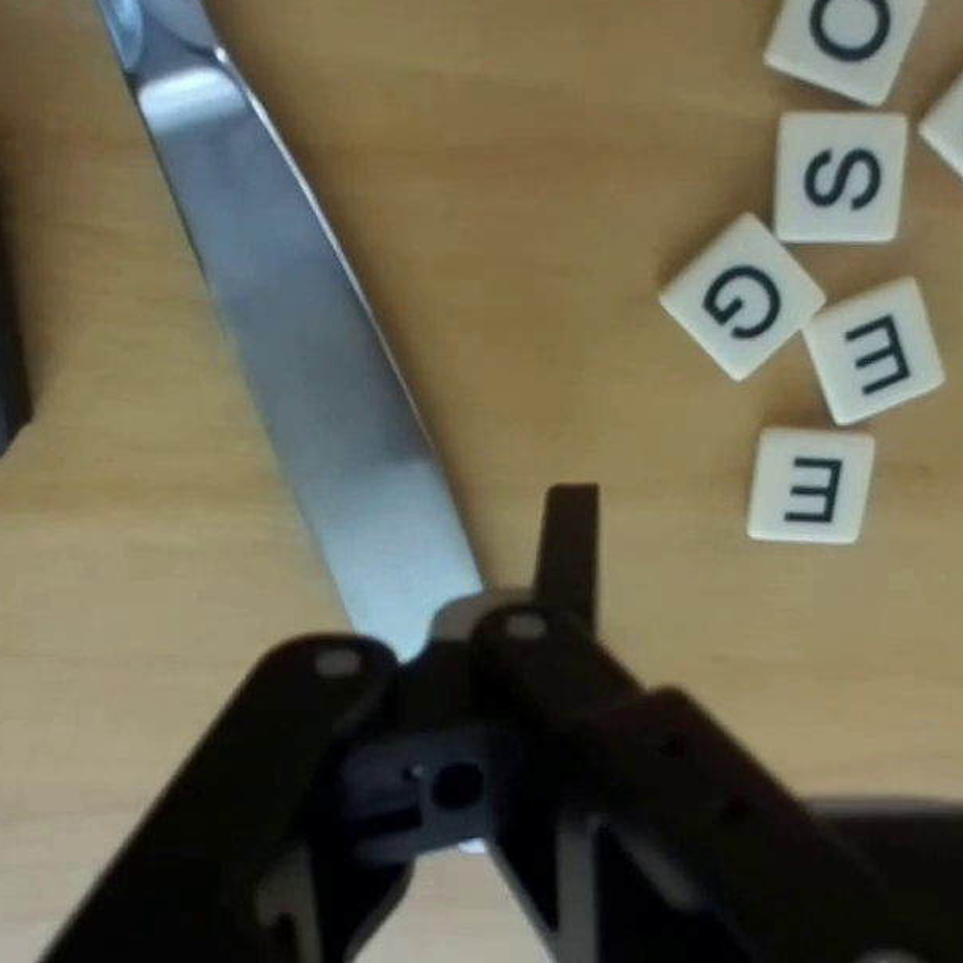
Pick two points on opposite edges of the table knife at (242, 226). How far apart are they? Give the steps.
Real span ≈ 1.8 cm
Edge pixels: (193, 249), (314, 195)
Apparent span = √((314 - 193)² + (249 - 195)²) = 133 px
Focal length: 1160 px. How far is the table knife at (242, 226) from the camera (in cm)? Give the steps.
Distance = focal length · real span / apparent span = 1160 · 1.8 / 133 = 15.7 cm
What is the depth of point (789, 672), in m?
0.20
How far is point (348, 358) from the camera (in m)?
0.17
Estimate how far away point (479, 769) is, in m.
0.12
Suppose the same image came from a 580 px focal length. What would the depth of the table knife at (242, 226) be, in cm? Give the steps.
Distance = focal length · real span / apparent span = 580 · 1.8 / 133 = 7.8 cm
